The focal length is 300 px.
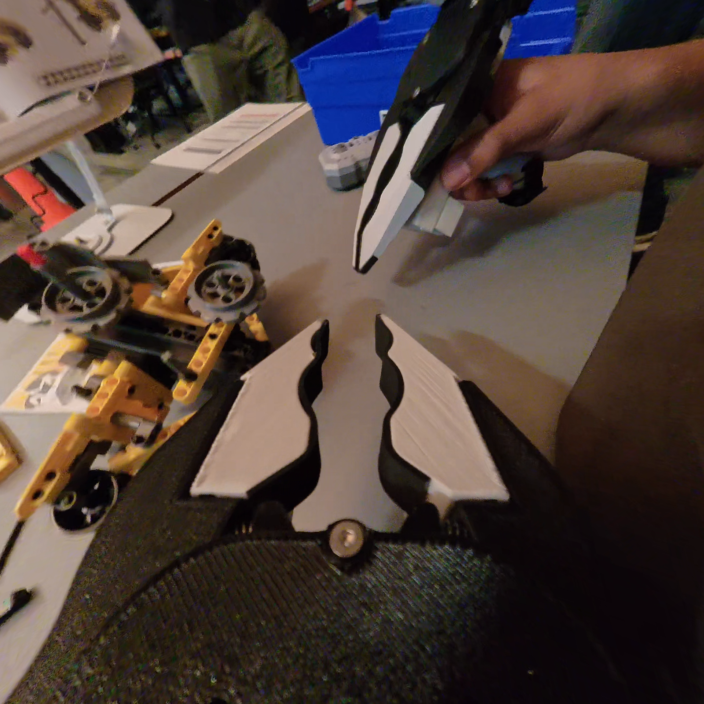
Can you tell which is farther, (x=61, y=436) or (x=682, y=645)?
(x=61, y=436)

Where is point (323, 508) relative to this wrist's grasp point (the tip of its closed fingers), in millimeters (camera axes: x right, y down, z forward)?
(-16, 103, 14)

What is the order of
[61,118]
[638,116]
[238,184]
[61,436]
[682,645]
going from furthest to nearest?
[238,184] → [61,118] → [638,116] → [61,436] → [682,645]

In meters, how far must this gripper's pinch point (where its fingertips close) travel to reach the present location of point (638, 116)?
0.228

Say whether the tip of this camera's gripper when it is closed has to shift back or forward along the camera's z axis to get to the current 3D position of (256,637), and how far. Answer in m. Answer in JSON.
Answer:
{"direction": "back", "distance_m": 0.111}

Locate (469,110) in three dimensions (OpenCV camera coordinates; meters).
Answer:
(0.063, -0.129, 0.158)

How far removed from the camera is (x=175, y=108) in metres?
3.374

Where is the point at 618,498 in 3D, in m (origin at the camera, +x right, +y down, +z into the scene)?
(0.113, 0.062, 0.125)

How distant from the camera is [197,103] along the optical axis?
3722mm

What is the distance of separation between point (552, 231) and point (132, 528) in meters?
0.328

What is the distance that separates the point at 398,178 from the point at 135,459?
0.727 feet

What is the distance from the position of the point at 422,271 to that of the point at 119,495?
0.258m

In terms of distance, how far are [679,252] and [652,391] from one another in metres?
0.074

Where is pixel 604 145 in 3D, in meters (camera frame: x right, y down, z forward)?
(0.177, -0.145, 0.207)

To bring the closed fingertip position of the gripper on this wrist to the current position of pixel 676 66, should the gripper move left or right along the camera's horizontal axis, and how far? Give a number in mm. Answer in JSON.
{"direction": "right", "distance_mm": 189}

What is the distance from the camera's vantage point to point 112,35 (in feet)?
1.004

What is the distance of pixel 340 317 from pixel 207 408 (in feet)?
0.571

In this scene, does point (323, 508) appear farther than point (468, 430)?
Yes

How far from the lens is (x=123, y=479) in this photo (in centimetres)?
16.0

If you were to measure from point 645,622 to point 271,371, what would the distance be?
0.502 ft

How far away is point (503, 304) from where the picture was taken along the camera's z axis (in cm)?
22.4

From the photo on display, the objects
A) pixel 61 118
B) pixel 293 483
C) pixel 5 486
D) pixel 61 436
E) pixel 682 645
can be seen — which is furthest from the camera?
pixel 61 118

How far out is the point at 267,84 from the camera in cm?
159.1

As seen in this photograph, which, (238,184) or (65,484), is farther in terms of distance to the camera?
(238,184)

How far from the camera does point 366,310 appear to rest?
0.815 feet

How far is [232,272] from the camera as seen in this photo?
15.8 centimetres

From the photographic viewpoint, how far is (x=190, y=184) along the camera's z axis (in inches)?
18.76
